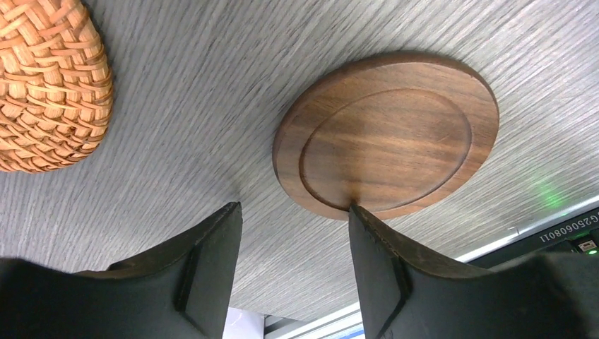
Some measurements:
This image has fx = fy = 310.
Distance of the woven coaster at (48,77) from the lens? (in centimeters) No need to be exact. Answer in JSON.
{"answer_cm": 9}
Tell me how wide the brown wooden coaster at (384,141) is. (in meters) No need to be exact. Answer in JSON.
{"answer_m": 0.09}
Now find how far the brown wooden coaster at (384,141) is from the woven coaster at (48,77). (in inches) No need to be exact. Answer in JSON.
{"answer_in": 5}
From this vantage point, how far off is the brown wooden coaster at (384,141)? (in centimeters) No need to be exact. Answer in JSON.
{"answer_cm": 12}
